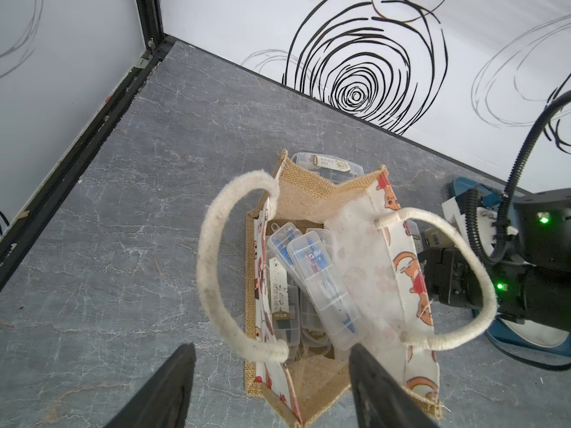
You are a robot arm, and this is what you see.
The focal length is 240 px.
From the viewpoint of this photo, the spot at (225, 368) is 11.0 inches away.
The z-distance from the camera to the spot at (539, 142) is 21.4 inches.
The depth at the spot at (223, 40) is 19.1 inches.
The camera sees the spot at (499, 128) at a depth of 21.2 inches.
The depth of the spot at (67, 64) is 12.6 inches.
Of the spot at (82, 30) and the spot at (393, 91), the more remote from the camera is the spot at (393, 91).
